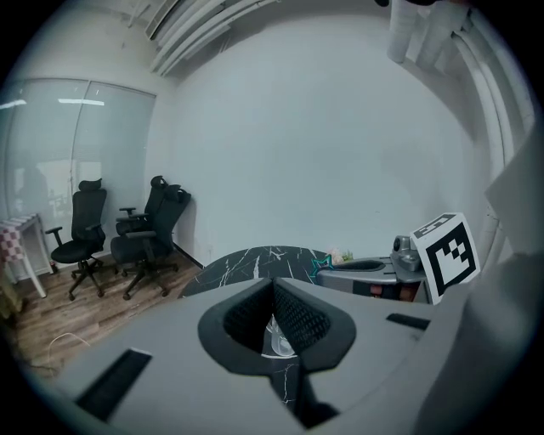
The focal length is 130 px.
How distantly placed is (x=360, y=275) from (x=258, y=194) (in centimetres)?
76.6

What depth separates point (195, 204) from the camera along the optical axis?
3.910 feet

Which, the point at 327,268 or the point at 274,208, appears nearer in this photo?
the point at 327,268

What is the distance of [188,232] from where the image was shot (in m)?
1.357

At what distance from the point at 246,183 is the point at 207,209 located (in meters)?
0.500

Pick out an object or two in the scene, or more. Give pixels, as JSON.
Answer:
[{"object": "cup", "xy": [278, 337]}, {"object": "small teal star", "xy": [320, 265]}]

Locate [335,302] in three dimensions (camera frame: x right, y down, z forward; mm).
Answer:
(39, 52, 65)

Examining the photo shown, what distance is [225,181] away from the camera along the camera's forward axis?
0.958 m

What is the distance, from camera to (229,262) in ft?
1.674

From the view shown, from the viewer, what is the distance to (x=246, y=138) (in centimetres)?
82.4

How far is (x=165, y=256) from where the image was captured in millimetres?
1044

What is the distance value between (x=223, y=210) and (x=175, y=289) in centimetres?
95.7

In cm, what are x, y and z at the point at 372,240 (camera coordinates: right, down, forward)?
(52.8, 12.3, 56.4)

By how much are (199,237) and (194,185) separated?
544mm

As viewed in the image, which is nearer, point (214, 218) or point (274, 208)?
point (274, 208)

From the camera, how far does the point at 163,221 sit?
1136 millimetres

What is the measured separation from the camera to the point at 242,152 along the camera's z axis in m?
0.851

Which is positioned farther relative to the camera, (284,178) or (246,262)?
(284,178)
